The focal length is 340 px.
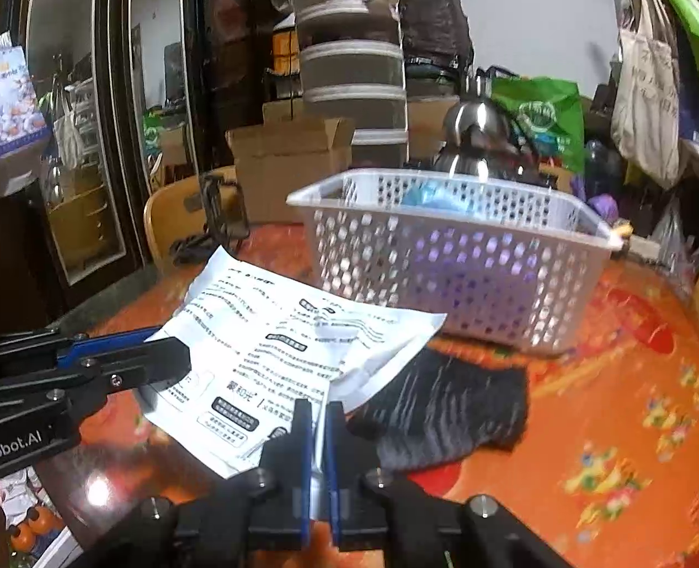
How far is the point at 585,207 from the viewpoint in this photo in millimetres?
304

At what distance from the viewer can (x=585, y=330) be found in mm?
312

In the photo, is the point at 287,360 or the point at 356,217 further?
the point at 356,217

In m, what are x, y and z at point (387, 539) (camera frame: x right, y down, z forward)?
(0.010, 0.056, 0.060)

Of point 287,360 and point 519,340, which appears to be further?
point 519,340

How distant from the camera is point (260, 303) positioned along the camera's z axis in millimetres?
169

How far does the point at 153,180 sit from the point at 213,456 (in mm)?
2070

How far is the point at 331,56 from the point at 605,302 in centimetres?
65.2

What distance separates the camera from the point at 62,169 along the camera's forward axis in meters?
0.960

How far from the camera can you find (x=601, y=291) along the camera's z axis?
0.392 m

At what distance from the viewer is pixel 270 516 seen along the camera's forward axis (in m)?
0.064

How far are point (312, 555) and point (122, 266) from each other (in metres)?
0.924

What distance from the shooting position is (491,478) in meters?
0.177

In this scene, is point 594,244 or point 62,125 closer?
point 594,244

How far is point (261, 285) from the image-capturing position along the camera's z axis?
0.178m

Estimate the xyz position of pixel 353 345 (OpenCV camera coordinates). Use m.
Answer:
(0.002, 0.027, 0.147)

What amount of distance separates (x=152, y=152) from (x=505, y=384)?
6.813 feet
